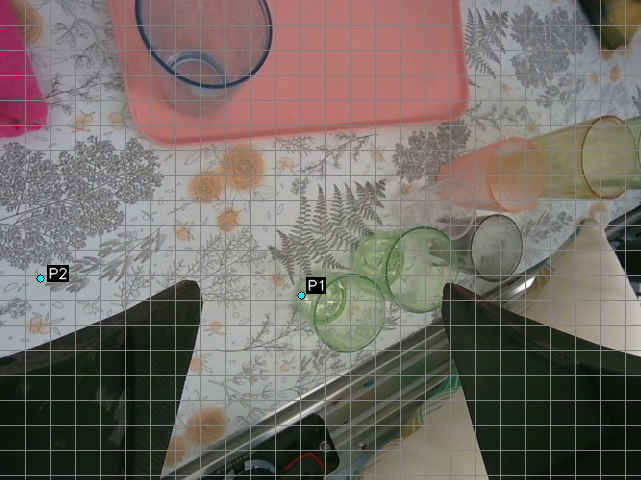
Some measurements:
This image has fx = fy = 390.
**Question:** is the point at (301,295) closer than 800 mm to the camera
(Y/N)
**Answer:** Y

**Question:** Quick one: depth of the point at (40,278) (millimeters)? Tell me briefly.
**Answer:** From the viewpoint of this photo, the point at (40,278) is 340 mm away.

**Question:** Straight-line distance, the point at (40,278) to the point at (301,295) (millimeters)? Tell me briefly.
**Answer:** distance from the point at (40,278) to the point at (301,295) is roughly 237 mm

